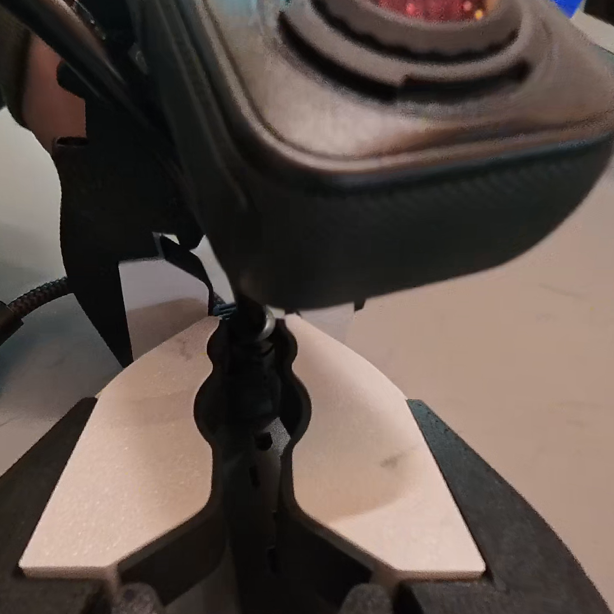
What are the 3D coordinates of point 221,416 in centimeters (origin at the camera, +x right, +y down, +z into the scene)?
(-2.2, 2.8, 10.7)

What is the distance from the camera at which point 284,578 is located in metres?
0.154

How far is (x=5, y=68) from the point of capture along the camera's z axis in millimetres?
132

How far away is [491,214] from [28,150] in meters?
0.367

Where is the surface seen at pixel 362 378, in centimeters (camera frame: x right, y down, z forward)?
(1.1, 1.7, 10.2)

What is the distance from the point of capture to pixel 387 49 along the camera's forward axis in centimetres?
4.5

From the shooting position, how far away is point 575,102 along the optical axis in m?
0.049

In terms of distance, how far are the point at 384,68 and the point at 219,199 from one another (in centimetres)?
1.9

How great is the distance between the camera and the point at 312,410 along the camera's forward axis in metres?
0.091

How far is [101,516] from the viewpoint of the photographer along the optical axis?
64 mm

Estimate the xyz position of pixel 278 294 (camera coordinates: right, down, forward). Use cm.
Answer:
(-0.4, -0.1, 5.2)

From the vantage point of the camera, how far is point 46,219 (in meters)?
0.272

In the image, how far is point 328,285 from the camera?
0.164 ft

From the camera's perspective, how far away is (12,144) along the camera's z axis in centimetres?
32.5
